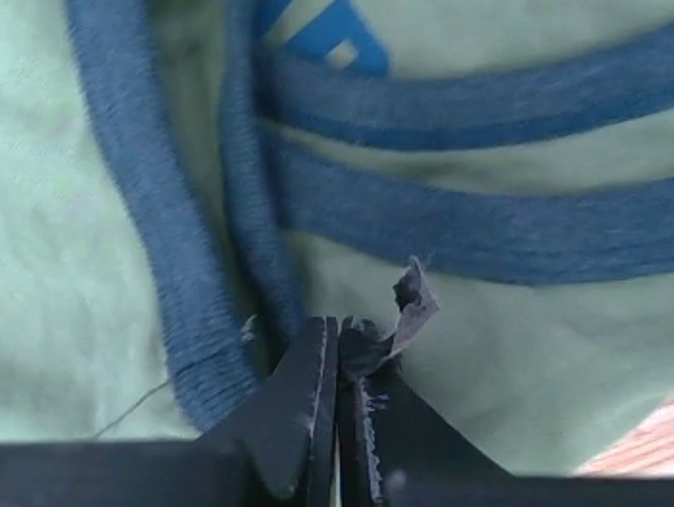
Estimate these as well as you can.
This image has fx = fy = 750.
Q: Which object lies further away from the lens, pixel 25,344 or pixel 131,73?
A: pixel 25,344
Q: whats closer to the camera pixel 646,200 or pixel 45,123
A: pixel 646,200
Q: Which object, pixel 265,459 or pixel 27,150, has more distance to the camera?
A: pixel 27,150
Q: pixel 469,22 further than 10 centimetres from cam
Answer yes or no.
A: yes
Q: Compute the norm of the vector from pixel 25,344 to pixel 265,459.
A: approximately 11.1 centimetres
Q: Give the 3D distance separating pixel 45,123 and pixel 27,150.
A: approximately 0.8 centimetres
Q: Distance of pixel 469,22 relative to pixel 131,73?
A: approximately 6.7 centimetres
